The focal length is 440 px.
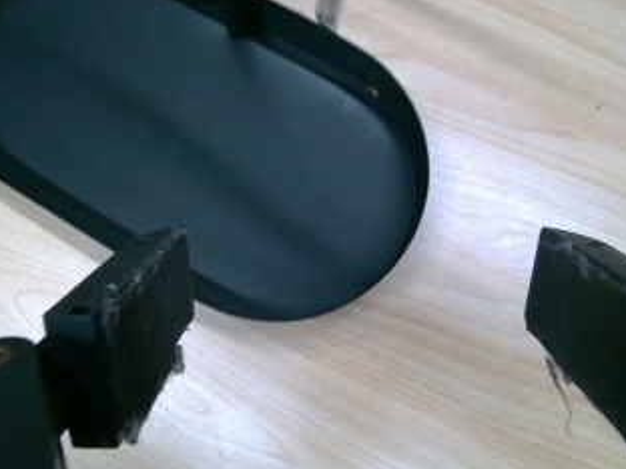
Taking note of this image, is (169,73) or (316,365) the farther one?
(169,73)

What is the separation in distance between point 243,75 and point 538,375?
23.6cm

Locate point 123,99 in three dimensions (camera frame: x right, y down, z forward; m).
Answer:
(-0.113, -0.081, 0.261)

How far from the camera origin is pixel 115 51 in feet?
0.87

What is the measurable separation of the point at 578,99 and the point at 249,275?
8.49 inches

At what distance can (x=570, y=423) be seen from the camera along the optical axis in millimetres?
221

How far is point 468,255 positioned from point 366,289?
2.38 inches

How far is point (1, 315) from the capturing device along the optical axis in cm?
24.2

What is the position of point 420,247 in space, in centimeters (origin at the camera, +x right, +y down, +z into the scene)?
(5.9, 0.7, 23.9)

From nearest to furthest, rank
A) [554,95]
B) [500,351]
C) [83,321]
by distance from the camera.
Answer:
[83,321]
[500,351]
[554,95]

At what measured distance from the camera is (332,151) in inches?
9.89

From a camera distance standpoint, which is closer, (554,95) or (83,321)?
(83,321)

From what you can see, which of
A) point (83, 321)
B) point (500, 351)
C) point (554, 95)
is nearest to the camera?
point (83, 321)

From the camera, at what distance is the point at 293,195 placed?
0.25 meters

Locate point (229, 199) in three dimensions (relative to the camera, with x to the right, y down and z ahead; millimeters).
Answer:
(-47, -20, 248)

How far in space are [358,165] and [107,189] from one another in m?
0.14

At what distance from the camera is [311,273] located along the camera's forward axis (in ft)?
0.79

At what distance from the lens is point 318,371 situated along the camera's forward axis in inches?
9.10

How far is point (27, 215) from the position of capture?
250 mm

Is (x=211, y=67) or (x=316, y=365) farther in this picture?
(x=211, y=67)

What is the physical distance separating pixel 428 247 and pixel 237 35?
0.17 m

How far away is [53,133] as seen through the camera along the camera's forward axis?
25.7 cm

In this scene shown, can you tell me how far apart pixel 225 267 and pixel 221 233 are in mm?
19
